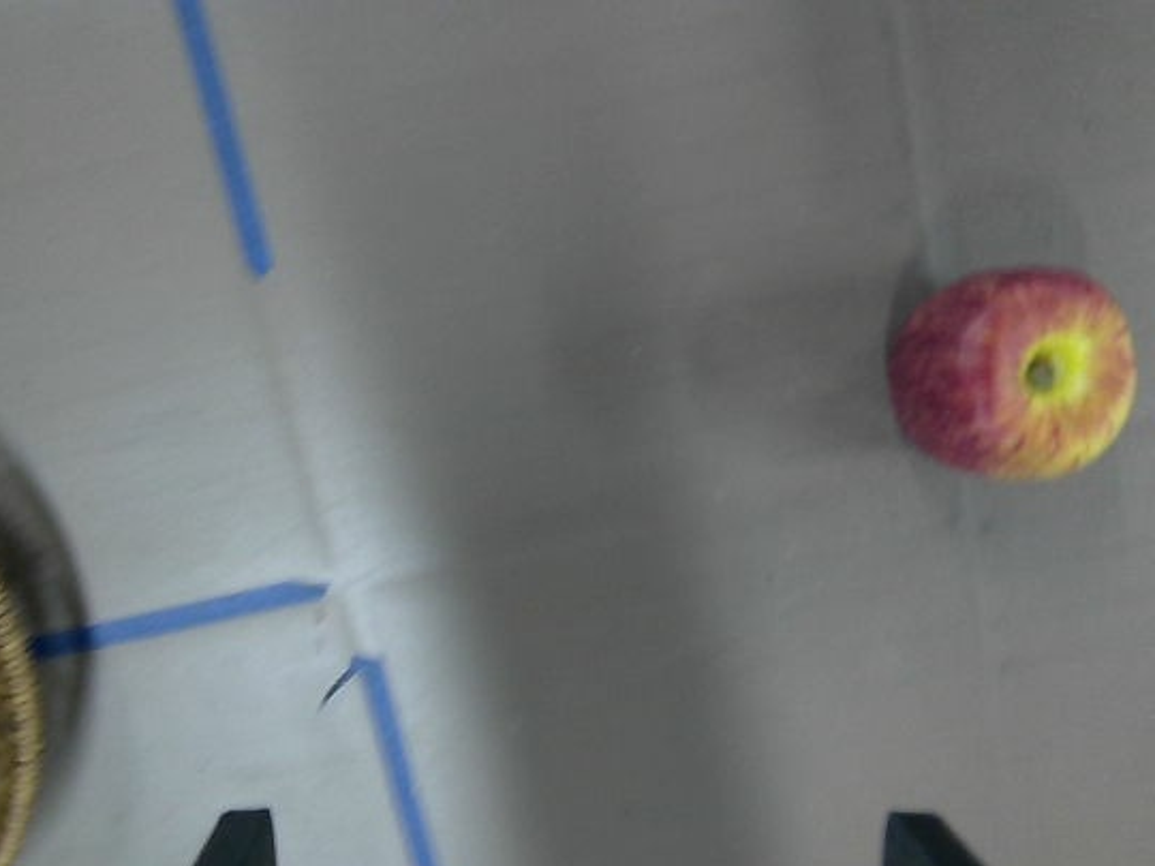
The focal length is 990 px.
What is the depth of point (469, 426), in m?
0.41
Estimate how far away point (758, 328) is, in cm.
40.1
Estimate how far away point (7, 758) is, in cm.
40.2
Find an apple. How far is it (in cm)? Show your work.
Pixel: (1014, 364)
Endpoints: (1011, 270), (1011, 477)
Apparent size = 477 − 270 = 207 px
Physical size ≈ 7.2 cm
Depth = focal length × physical size / apparent size = 990 × 7.2 / 207 = 34.4 cm
